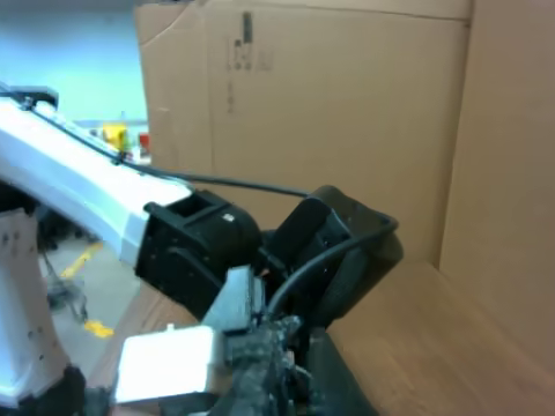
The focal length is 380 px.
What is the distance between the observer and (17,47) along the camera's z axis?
3355mm

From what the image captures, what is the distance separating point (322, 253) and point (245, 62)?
78.7cm

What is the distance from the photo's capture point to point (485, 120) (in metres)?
0.83

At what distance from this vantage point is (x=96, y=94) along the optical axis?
3525 mm

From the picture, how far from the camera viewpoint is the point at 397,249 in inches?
8.98

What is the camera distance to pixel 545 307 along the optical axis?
2.122 ft

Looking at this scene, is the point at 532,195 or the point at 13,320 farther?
the point at 532,195

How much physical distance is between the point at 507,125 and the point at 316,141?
44.4cm

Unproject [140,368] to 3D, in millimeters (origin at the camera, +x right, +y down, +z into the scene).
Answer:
(-49, 58, 138)

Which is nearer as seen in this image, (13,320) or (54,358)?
(13,320)

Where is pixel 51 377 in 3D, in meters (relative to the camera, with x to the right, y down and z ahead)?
(-0.243, 0.183, 0.421)

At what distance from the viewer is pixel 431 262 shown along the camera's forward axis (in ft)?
3.66

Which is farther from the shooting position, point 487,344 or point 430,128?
point 430,128

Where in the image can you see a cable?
[333, 251]

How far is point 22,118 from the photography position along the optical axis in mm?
313

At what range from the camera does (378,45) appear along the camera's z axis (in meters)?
0.94

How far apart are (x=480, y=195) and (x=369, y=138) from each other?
1.046ft

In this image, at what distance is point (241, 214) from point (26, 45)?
3.98 metres
